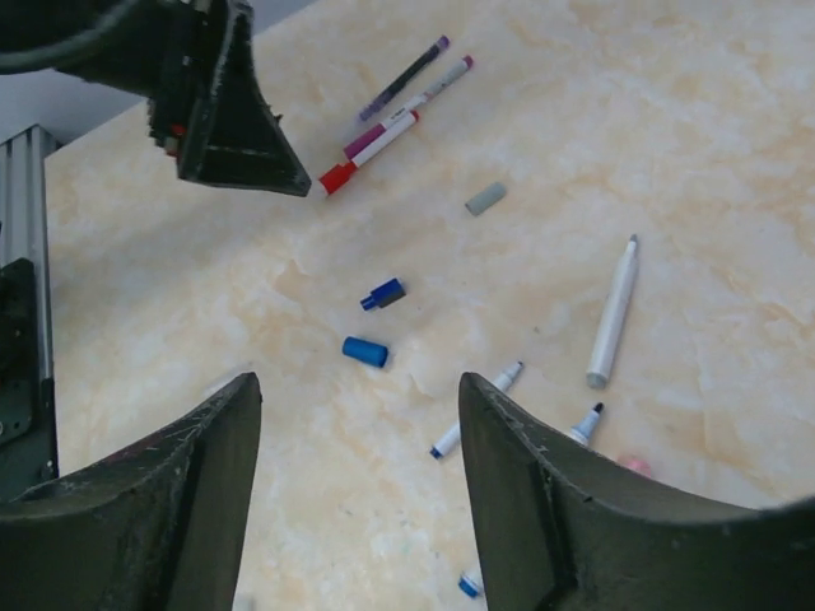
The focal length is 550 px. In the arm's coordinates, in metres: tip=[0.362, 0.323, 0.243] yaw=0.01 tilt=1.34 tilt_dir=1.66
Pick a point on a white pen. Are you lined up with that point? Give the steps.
White pen: pixel (613, 317)
Going straight down, the gripper lands at: (471, 496)
Offset right in the picture ≈ 0.101 m
Offset up in the picture ≈ 0.105 m
Picture right, in the arm's axes = (cos(yaw), sin(yaw)) = (cos(0.01), sin(0.01)) = (1.000, 0.010)
Picture up, in the arm's axes = (-sin(yaw), cos(yaw)) = (-0.010, 1.000)
Move = offset right · picture right + offset up · picture up = 0.101 · (1.000, 0.010) + 0.105 · (-0.010, 1.000) = (0.100, 0.106) m
New position = tip + move = (0.362, 0.323) + (0.100, 0.106) = (0.462, 0.429) m
Length of the move = √(0.100² + 0.106²) = 0.146 m
Lined up (within 0.02 m)? 0.146 ≥ 0.02, so no
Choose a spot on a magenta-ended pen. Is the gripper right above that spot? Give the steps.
Magenta-ended pen: pixel (422, 98)
Going straight down, the gripper lands at: (471, 496)
Offset right in the picture ≈ -0.017 m
Offset up in the picture ≈ 0.332 m
Picture right, in the arm's axes = (cos(yaw), sin(yaw)) = (cos(0.01), sin(0.01)) = (1.000, 0.010)
Picture up, in the arm's axes = (-sin(yaw), cos(yaw)) = (-0.010, 1.000)
Move = offset right · picture right + offset up · picture up = -0.017 · (1.000, 0.010) + 0.332 · (-0.010, 1.000) = (-0.020, 0.332) m
New position = tip + move = (0.362, 0.323) + (-0.020, 0.332) = (0.342, 0.655) m
Length of the move = √((-0.020)² + 0.332²) = 0.333 m
Lined up (within 0.02 m)? 0.333 ≥ 0.02, so no
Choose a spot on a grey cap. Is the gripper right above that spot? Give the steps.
Grey cap: pixel (489, 196)
Going straight down, the gripper lands at: (471, 496)
Offset right in the picture ≈ 0.031 m
Offset up in the picture ≈ 0.218 m
Picture right, in the arm's axes = (cos(yaw), sin(yaw)) = (cos(0.01), sin(0.01)) = (1.000, 0.010)
Picture up, in the arm's axes = (-sin(yaw), cos(yaw)) = (-0.010, 1.000)
Move = offset right · picture right + offset up · picture up = 0.031 · (1.000, 0.010) + 0.218 · (-0.010, 1.000) = (0.029, 0.218) m
New position = tip + move = (0.362, 0.323) + (0.029, 0.218) = (0.391, 0.541) m
Length of the move = √(0.029² + 0.218²) = 0.220 m
Lined up (within 0.02 m)? 0.220 ≥ 0.02, so no
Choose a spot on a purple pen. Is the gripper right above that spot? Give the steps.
Purple pen: pixel (441, 45)
Going straight down, the gripper lands at: (471, 496)
Offset right in the picture ≈ 0.004 m
Offset up in the picture ≈ 0.395 m
Picture right, in the arm's axes = (cos(yaw), sin(yaw)) = (cos(0.01), sin(0.01)) = (1.000, 0.010)
Picture up, in the arm's axes = (-sin(yaw), cos(yaw)) = (-0.010, 1.000)
Move = offset right · picture right + offset up · picture up = 0.004 · (1.000, 0.010) + 0.395 · (-0.010, 1.000) = (0.000, 0.395) m
New position = tip + move = (0.362, 0.323) + (0.000, 0.395) = (0.362, 0.718) m
Length of the move = √(0.000² + 0.395²) = 0.395 m
Lined up (within 0.02 m)? 0.395 ≥ 0.02, so no
